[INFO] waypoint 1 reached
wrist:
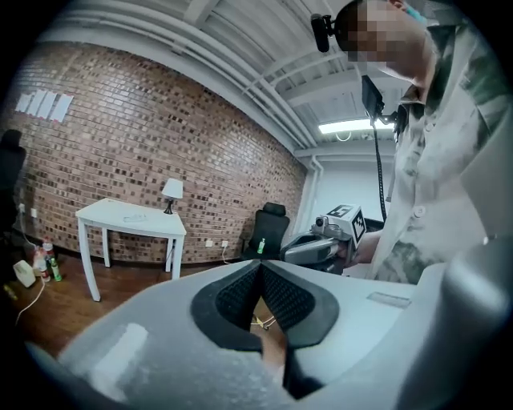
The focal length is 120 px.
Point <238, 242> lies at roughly 188 centimeters from the camera.
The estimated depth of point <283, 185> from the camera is 244 centimeters.
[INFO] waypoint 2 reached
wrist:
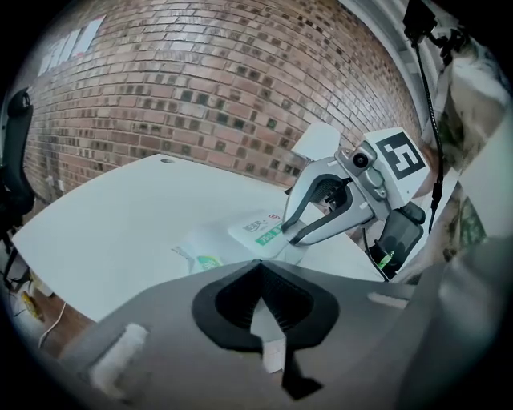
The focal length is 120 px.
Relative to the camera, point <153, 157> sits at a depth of 37 centimeters.
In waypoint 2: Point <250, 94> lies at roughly 41 centimeters from the camera.
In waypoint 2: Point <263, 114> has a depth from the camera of 47 centimeters.
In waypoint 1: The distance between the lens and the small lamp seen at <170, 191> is 100 centimeters.
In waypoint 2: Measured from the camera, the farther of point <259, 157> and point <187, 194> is point <259, 157>.
